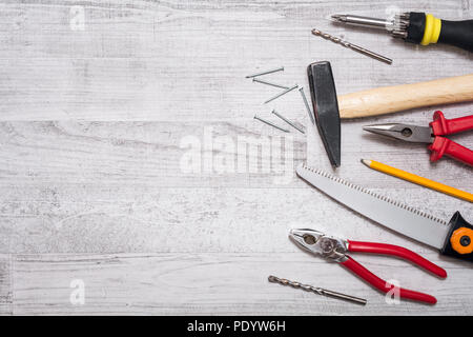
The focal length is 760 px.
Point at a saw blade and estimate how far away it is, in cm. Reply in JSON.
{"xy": [379, 207], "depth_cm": 75.2}
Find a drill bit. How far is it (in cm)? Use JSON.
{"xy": [316, 290], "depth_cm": 75.5}
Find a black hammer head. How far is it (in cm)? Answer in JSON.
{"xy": [326, 107], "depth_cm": 74.4}
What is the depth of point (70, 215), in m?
0.765
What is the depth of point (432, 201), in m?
0.762
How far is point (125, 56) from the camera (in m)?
0.772
